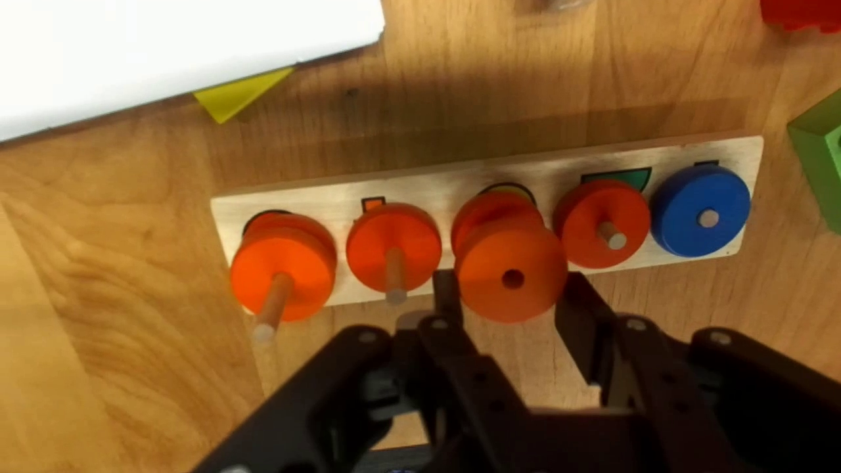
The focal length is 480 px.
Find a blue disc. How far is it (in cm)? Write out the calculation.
Location: (682, 203)
Edges: (651, 216), (751, 203)
Size in pixels = √((751 − 651)² + (216 − 203)²) = 101 px
Actual size ≈ 3.7 cm
Depth = focal length × actual size ÷ size in pixels = 480 × 3.7 ÷ 101 = 17.6 cm
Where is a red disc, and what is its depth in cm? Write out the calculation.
Location: (587, 219)
Edges: (584, 182), (621, 263)
Size in pixels = √((621 − 584)² + (263 − 182)²) = 89 px
Actual size ≈ 3.5 cm
Depth = focal length × actual size ÷ size in pixels = 480 × 3.5 ÷ 89 = 18.9 cm
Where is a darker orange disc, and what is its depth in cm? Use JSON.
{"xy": [479, 214], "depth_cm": 17.4}
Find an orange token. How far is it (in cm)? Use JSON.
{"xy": [489, 282], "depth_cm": 15.9}
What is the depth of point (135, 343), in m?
0.22
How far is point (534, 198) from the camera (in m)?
0.19
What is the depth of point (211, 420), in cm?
24.2
